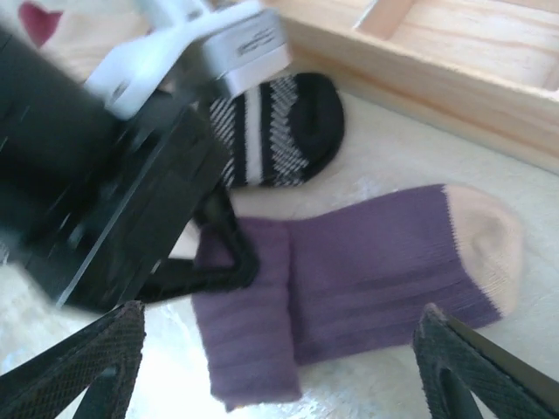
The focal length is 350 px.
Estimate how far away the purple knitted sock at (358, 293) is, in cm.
18.3
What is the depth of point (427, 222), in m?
0.190
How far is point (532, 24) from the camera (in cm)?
22.9
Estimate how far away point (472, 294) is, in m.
0.176
